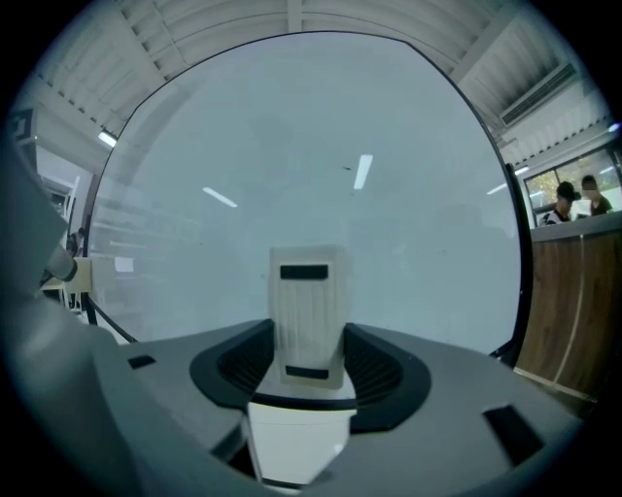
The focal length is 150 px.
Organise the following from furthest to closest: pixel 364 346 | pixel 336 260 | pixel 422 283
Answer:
pixel 422 283
pixel 336 260
pixel 364 346

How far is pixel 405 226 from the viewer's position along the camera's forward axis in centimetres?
13.7

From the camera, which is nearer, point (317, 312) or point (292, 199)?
point (317, 312)

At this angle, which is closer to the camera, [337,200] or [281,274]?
[281,274]

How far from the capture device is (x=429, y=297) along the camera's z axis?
12.4cm

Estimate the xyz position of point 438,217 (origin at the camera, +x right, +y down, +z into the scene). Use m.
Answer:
(0.144, -0.031, 0.131)

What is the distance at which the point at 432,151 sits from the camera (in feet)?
0.465

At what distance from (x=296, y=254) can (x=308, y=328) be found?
49 millimetres

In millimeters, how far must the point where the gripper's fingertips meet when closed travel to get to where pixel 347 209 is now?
109

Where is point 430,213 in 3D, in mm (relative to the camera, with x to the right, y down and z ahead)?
(134, -36, 134)

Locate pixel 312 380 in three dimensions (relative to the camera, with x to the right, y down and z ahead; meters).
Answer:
(0.002, 0.098, 0.085)

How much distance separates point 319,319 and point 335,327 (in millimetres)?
12

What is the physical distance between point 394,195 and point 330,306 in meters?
0.133

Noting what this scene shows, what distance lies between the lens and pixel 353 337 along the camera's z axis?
75 millimetres

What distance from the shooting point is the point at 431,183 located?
0.136 m

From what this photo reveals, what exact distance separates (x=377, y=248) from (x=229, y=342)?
5.53 inches

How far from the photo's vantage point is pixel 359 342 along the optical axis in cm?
6.9

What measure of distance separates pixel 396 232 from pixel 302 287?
0.112 m

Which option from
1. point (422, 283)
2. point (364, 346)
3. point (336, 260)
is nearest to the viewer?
point (364, 346)

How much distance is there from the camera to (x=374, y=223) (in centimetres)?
14.1

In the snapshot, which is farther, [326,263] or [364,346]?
[326,263]

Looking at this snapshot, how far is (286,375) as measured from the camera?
88mm

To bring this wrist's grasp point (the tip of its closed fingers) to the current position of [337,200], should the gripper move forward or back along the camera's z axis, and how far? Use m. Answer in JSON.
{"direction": "forward", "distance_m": 0.042}

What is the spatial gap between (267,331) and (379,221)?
13.9 centimetres

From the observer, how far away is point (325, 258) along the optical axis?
9.1cm

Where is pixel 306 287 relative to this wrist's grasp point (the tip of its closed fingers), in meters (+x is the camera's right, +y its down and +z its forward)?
(0.005, -0.026, -0.016)
